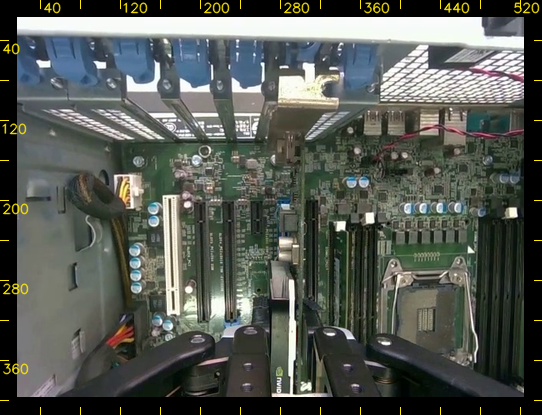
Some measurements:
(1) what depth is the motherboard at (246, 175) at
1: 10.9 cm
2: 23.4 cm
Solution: 2: 23.4 cm
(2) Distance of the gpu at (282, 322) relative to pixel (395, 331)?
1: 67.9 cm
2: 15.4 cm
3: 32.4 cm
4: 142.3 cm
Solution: 2: 15.4 cm
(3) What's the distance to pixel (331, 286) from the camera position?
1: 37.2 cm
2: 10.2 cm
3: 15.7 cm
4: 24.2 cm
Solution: 4: 24.2 cm
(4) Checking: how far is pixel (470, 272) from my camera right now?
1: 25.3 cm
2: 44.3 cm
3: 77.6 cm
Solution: 1: 25.3 cm
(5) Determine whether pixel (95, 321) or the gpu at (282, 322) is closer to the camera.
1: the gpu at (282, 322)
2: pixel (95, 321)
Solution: 1: the gpu at (282, 322)
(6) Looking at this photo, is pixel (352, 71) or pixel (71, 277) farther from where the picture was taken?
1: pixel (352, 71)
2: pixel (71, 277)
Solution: 2: pixel (71, 277)
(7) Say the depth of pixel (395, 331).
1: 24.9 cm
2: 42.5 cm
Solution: 1: 24.9 cm
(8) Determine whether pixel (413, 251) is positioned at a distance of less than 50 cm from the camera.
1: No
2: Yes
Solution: 2: Yes
